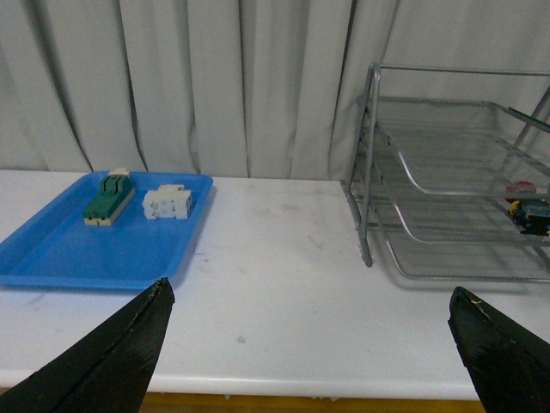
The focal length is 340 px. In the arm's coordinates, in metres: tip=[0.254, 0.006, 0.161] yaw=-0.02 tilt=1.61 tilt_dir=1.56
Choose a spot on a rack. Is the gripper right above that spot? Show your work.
Rack: at (369, 172)
Spot straight below the gripper: below the image
Offset right in the image: about 0.139 m
Offset up in the image: about 0.410 m
Image right, in the arm's axes = (cos(yaw), sin(yaw)) = (cos(-0.02), sin(-0.02)) = (1.000, -0.020)
Image up, in the arm's axes = (-sin(yaw), cos(yaw)) = (0.020, 1.000)
Move = offset right * image right + offset up * image up = 0.139 * (1.000, -0.020) + 0.410 * (0.020, 1.000) = (0.147, 0.407) m
Goal = tip + move = (0.254, 0.006) + (0.147, 0.407) = (0.401, 0.413) m
Distance to move = sqrt(0.147^2 + 0.407^2) = 0.433 m
Lined up (within 0.02 m)? 0.433 >= 0.02, so no
